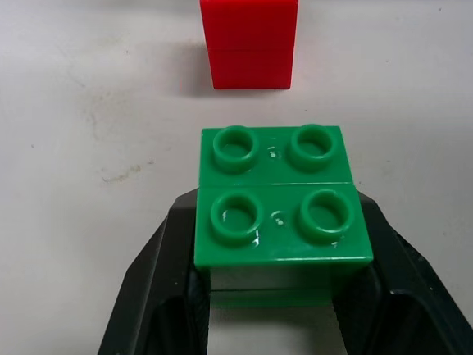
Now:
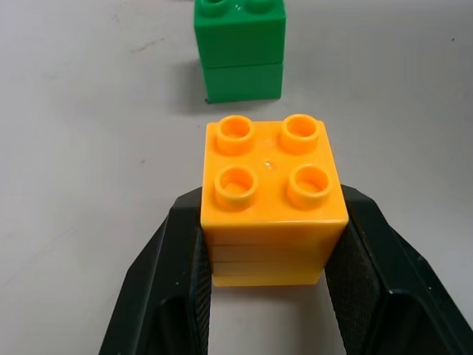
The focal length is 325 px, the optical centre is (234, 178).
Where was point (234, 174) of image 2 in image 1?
moved
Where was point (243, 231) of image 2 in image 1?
moved
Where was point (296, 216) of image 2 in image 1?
moved
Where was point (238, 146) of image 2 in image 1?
moved
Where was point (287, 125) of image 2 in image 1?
moved
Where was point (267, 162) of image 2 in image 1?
moved
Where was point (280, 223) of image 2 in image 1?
moved
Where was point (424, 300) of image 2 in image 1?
on the gripper
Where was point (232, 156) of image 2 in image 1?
moved
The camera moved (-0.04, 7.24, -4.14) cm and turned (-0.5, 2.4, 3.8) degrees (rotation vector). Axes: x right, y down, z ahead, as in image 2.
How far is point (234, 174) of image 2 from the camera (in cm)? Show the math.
In image 1: it moved, so can't triangulate
Depth by eye ≈ 7.5 cm
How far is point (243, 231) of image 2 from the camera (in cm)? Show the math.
In image 1: it moved, so can't triangulate
Depth by eye ≈ 7.2 cm
